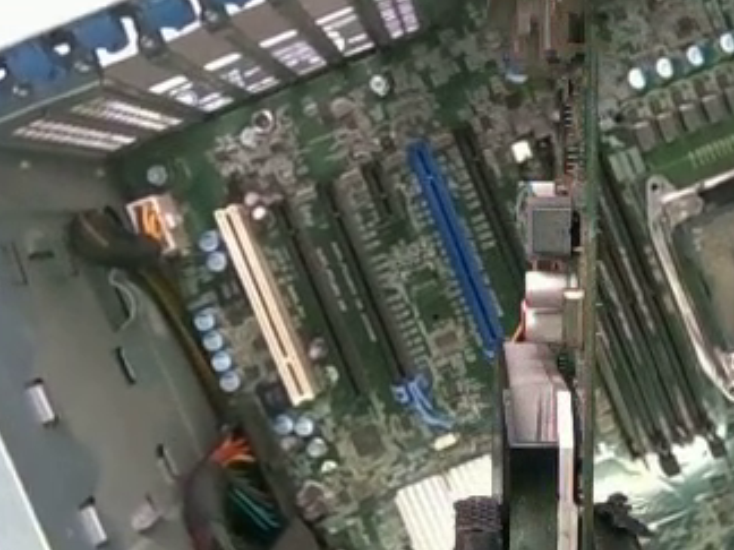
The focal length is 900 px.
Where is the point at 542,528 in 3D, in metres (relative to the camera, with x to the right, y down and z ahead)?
(0.026, 0.038, 0.131)

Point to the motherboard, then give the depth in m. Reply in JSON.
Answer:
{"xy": [368, 288], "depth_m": 0.374}

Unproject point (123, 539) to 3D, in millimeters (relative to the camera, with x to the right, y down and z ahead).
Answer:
(-73, 81, 288)

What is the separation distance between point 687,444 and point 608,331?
2.35 inches

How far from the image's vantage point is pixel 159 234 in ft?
1.196

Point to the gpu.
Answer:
(551,288)

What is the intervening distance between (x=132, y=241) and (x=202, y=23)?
0.103m

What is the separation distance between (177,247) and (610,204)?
0.179 metres

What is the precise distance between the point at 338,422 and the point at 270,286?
0.065 meters

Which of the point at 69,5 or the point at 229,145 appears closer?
the point at 69,5

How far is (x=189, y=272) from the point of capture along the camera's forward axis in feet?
1.281

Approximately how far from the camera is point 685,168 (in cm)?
36.2

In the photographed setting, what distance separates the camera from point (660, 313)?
0.365 meters

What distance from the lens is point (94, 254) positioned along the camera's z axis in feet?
1.079

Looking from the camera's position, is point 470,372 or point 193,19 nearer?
point 193,19

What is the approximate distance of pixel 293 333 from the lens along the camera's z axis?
384 millimetres

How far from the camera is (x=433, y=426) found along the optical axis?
382 mm

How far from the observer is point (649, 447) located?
1.213 feet

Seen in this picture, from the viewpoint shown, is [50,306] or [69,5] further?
[50,306]
